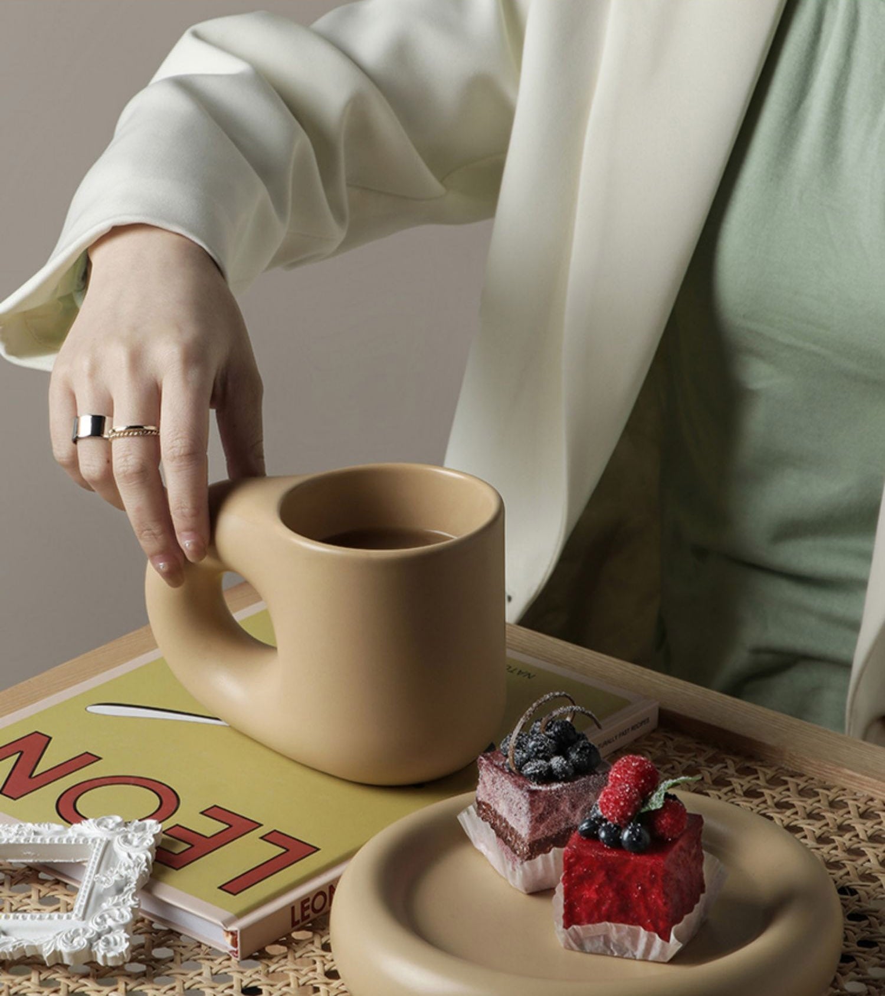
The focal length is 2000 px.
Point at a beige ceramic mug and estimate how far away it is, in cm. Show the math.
Pixel: (349, 618)
Endpoints: (146, 589), (501, 640)
Apparent span = √((501 − 146)² + (640 − 589)²) = 359 px
Real span ≈ 13.1 cm
Distance = focal length × real span / apparent span = 2000 × 13.1 / 359 = 73.0 cm
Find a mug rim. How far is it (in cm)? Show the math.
Pixel: (397, 550)
Endpoints: (277, 516), (502, 506)
Apparent span = √((502 − 277)² + (516 − 506)²) = 225 px
Real span ≈ 8.1 cm
Distance = focal length × real span / apparent span = 2000 × 8.1 / 225 = 72.0 cm
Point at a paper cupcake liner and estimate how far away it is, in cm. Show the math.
Pixel: (637, 935)
Endpoints: (563, 945), (714, 900)
Apparent span = √((714 − 563)² + (945 − 900)²) = 158 px
Real span ≈ 5.0 cm
Distance = focal length × real span / apparent span = 2000 × 5.0 / 158 = 63.3 cm
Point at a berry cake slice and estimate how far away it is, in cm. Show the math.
Pixel: (534, 796)
Endpoints: (506, 877), (570, 696)
Apparent span = √((570 − 506)² + (877 − 696)²) = 192 px
Real span ≈ 6.4 cm
Distance = focal length × real span / apparent span = 2000 × 6.4 / 192 = 66.7 cm
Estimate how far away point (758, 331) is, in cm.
97.6
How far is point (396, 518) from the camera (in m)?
0.781
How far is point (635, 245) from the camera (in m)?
0.986
